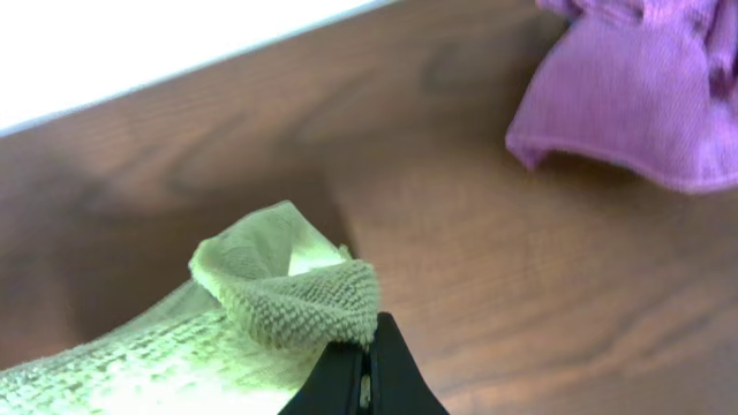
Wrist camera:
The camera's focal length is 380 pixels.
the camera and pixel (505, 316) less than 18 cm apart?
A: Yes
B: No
B
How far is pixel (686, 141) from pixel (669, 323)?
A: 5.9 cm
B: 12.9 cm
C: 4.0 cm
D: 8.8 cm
B
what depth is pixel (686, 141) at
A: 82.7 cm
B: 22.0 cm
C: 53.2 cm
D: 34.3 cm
B
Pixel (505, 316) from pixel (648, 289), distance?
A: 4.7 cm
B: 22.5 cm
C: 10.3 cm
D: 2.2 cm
C
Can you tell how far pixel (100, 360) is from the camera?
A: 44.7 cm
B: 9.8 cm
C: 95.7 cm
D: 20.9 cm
B
